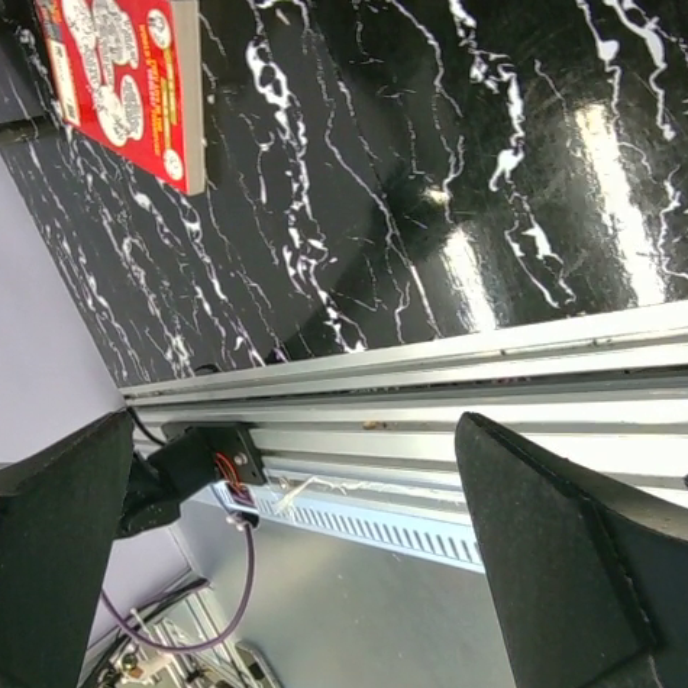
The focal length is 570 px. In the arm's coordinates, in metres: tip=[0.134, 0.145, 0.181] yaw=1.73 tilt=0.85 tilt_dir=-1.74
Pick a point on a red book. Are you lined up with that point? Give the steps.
Red book: at (125, 57)
Where the gripper would land if it went straight down: (586, 238)
Offset right in the picture ~ -0.339 m
Offset up in the picture ~ 0.040 m
Picture right, in the arm's axes = (cos(yaw), sin(yaw)) = (cos(1.73), sin(1.73)) = (-0.159, 0.987)
Picture up, in the arm's axes = (-sin(yaw), cos(yaw)) = (-0.987, -0.159)
Move = offset right * picture right + offset up * picture up = -0.339 * (-0.159, 0.987) + 0.040 * (-0.987, -0.159) = (0.014, -0.341) m
New position = tip + move = (0.134, 0.145) + (0.014, -0.341) = (0.148, -0.196) m
Distance to move = sqrt(0.014**2 + (-0.341)**2) = 0.341 m
Lined up (within 0.02 m)? 0.341 >= 0.02, so no
